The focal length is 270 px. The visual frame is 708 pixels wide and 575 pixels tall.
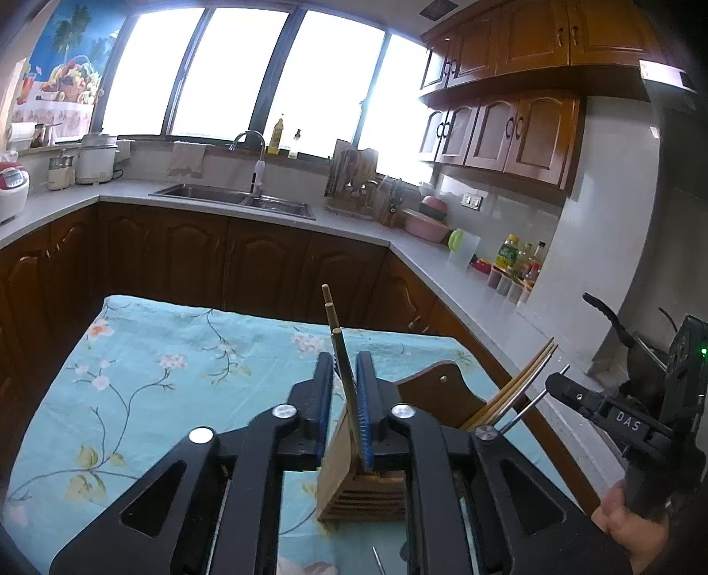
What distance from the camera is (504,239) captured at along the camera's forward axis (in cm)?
116.8

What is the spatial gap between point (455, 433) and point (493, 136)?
128.2 centimetres

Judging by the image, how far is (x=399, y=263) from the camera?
3.546 ft

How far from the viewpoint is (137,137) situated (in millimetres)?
1209

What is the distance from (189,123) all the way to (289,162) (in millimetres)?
781

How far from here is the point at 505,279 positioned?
3.007 feet

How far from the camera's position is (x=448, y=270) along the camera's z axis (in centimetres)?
103.3

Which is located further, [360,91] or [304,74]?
[360,91]

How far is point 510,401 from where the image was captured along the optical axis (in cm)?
19.7

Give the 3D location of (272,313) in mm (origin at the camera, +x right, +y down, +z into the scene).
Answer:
(-322, 109, 1261)

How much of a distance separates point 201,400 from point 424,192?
5.539 feet

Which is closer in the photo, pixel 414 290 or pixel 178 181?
pixel 414 290

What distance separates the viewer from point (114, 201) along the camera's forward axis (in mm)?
853

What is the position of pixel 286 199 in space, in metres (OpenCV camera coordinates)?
(-0.321, -0.542, 1.539)

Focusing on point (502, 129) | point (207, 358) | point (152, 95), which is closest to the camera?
point (207, 358)

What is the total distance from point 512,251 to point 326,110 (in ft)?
4.550

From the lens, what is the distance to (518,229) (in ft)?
3.535

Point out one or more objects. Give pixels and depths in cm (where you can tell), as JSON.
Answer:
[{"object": "wall", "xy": [609, 177]}, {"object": "sink", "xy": [234, 199]}, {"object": "floral teal cloth", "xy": [155, 354], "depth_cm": 32.9}, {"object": "grey counter", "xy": [443, 265]}]
